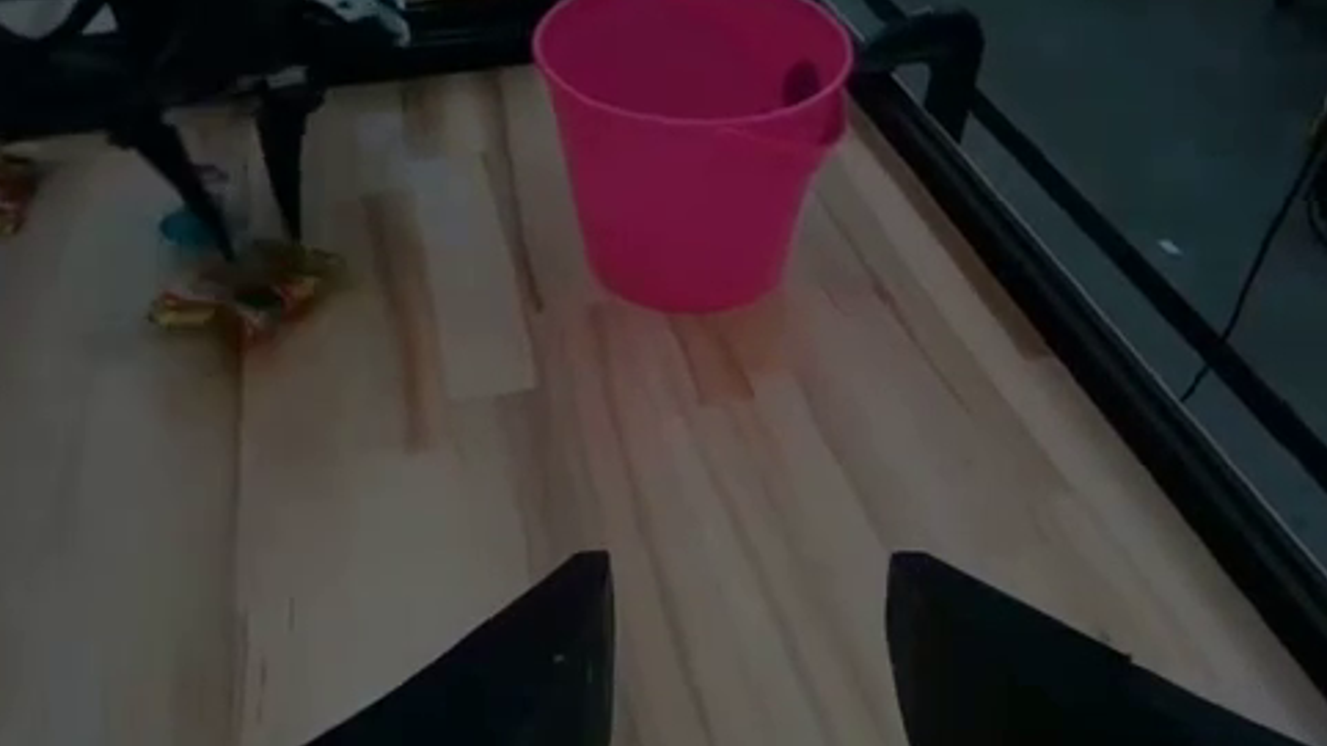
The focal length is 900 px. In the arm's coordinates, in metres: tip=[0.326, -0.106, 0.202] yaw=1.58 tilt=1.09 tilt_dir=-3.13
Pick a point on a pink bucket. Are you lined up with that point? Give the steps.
Pink bucket: pixel (695, 61)
Spot straight below the gripper: below the image
Offset right in the image ≈ -0.001 m
Offset up in the image ≈ 0.404 m
Image right, in the arm's axes = (cos(yaw), sin(yaw)) = (cos(1.58), sin(1.58)) = (-0.009, 1.000)
Image up, in the arm's axes = (-sin(yaw), cos(yaw)) = (-1.000, -0.009)
Move = offset right * image right + offset up * image up = -0.001 * (-0.009, 1.000) + 0.404 * (-1.000, -0.009) = (-0.404, -0.005) m
Target = tip + move = (0.326, -0.106) + (-0.404, -0.005) = (-0.078, -0.111) m
Distance to move = sqrt((-0.404)^2 + (-0.005)^2) = 0.404 m
Lined up (within 0.02 m)? 0.404 >= 0.02, so no
